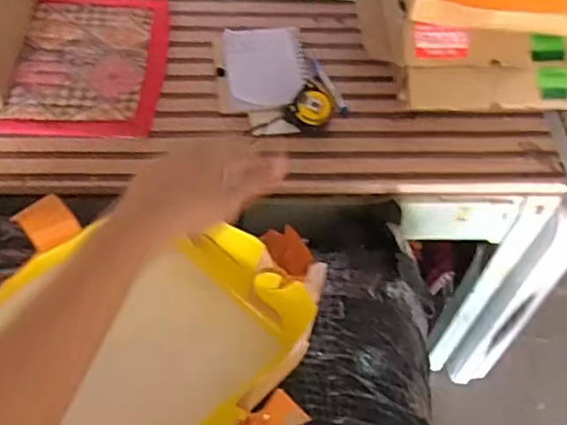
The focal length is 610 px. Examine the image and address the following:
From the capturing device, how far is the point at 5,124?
90.0 centimetres

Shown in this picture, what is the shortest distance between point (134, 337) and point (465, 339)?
87.7cm

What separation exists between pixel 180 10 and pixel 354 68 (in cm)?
32.3

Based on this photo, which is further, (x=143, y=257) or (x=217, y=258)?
(x=217, y=258)

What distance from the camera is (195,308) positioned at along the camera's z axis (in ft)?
2.128

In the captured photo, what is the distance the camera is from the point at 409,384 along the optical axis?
71.5 centimetres

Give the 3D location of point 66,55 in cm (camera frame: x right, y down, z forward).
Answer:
(-35.1, -25.4, 98.8)

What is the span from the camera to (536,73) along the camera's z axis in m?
0.906

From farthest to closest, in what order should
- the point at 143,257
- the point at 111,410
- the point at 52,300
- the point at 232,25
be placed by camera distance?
the point at 232,25
the point at 111,410
the point at 143,257
the point at 52,300

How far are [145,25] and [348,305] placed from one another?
61.7 centimetres

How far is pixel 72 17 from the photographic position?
1.046m

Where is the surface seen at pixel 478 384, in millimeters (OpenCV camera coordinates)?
(497, 438, 1544)

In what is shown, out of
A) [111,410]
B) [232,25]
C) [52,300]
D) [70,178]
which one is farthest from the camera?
[232,25]

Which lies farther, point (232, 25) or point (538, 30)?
point (232, 25)

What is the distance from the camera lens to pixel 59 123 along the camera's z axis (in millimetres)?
905

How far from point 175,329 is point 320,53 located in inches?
21.83

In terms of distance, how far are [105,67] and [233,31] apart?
0.224 metres

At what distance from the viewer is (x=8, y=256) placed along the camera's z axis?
757 millimetres

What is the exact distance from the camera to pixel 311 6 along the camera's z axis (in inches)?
42.42

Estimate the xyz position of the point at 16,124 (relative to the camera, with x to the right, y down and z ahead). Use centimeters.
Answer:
(-39.5, -12.9, 90.0)

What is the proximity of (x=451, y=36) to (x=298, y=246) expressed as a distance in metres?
0.381

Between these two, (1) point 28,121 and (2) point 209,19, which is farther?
(2) point 209,19

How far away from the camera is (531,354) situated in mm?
1497
